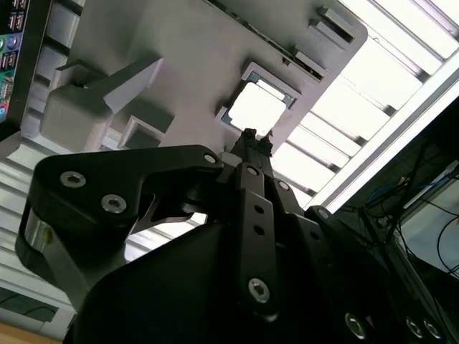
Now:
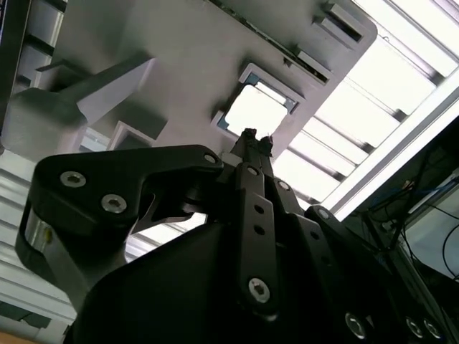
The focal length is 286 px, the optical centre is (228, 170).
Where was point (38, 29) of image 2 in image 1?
[55, 31]
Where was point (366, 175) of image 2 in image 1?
[358, 167]
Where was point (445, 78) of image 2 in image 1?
[430, 76]
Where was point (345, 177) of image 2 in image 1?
[339, 168]
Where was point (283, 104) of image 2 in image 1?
[282, 100]
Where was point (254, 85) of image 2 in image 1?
[256, 83]
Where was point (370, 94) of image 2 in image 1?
[362, 90]
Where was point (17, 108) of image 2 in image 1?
[55, 102]
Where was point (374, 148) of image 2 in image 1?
[366, 141]
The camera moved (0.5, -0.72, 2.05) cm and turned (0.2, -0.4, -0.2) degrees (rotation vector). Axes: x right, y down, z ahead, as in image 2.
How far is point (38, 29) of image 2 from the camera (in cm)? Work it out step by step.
In image 1: (55, 31)
Lens distortion: small
With the camera's turn undone = (55, 31) rotated by (-0.2, 0.4, 0.2) degrees = (58, 32)
Disparity in x = 58 - 38 = 20 px
Pixels from centre = 58 - 228 = -170 px
Depth = (focal length * move right - pixels from centre * move ahead) / disparity = (286 * 0.5 - (-170) * 2.05) / 20 = (143 - (-348.5)) / 20 = 491.5 / 20 = 24.6 cm
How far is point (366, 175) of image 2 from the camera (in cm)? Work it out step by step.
In image 1: (358, 167)
Lens distortion: small
With the camera's turn undone = (358, 167) rotated by (-0.2, 0.4, 0.2) degrees = (360, 168)
Disparity in y = 168 - 175 = -7 px, too small to triangulate
Depth ~ 29.2 cm
